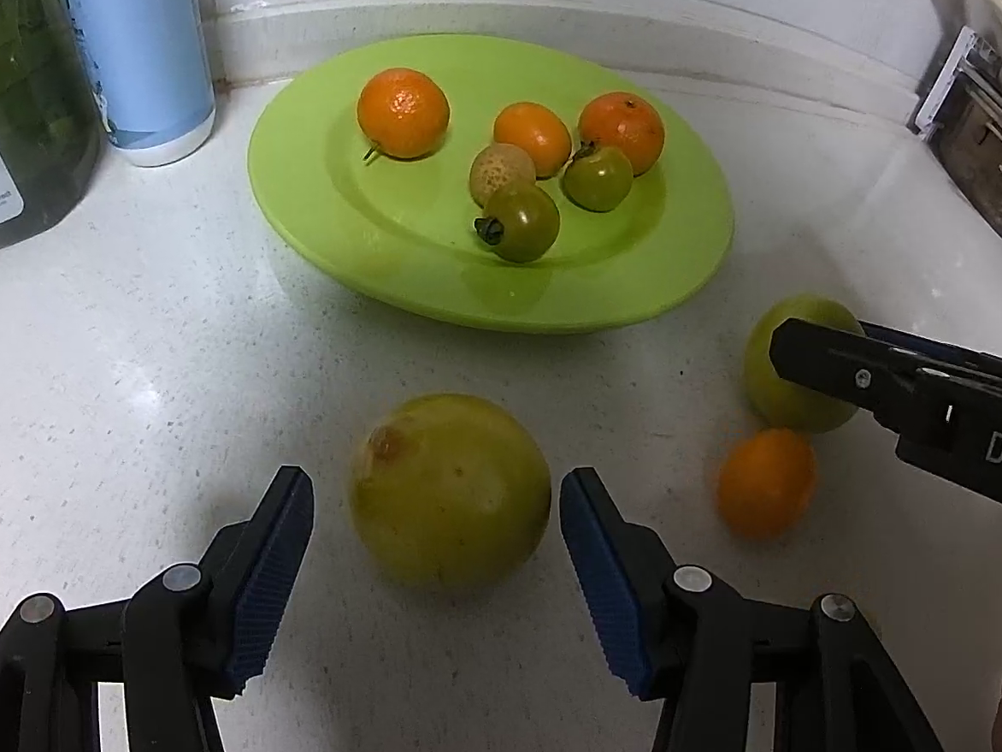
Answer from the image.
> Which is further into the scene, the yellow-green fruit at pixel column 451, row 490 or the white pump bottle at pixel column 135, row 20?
white pump bottle
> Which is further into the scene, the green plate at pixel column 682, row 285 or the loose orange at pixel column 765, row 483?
green plate
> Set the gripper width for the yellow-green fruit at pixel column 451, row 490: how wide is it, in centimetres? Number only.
4.5
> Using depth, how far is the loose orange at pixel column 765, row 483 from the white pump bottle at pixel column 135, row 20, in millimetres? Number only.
284
